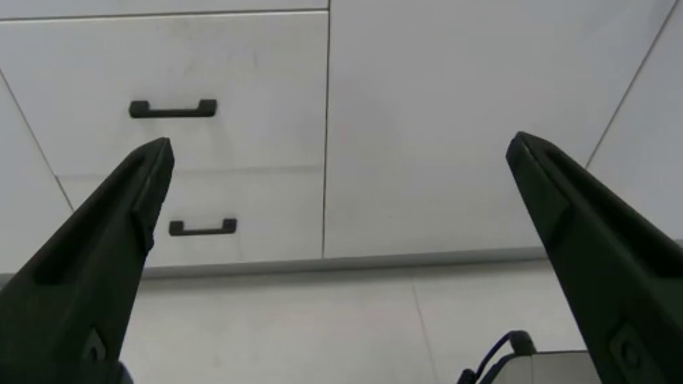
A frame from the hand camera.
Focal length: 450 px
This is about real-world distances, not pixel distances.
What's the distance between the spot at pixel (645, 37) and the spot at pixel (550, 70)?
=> Roughly 11.3 cm
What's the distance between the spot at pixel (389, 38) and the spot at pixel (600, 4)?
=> Roughly 24.1 cm
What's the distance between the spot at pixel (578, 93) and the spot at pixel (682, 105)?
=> Roughly 16.2 cm
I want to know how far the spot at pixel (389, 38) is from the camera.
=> Roughly 50.4 cm
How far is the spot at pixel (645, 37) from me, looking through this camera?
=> Roughly 54.5 cm
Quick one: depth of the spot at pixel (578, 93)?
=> Roughly 58.9 cm
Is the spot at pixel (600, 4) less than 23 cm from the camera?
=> No
